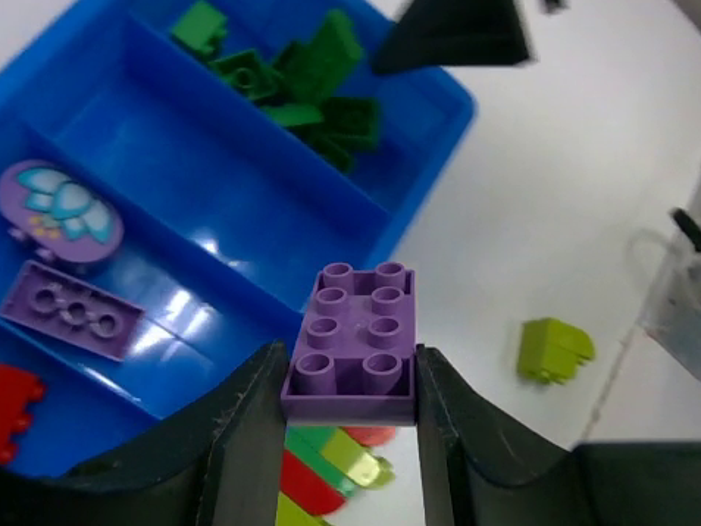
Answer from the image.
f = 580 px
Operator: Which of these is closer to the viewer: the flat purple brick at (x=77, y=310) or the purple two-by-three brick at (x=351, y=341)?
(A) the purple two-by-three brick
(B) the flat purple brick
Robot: A
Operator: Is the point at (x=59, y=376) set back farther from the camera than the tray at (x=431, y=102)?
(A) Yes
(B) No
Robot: B
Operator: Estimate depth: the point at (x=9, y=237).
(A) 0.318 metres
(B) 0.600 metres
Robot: A
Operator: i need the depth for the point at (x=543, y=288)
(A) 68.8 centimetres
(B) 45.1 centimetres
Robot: B
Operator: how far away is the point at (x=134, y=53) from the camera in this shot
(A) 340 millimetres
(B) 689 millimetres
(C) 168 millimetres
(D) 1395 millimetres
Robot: A
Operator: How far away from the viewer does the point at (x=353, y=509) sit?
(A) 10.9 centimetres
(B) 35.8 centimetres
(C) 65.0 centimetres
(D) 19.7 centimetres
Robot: B
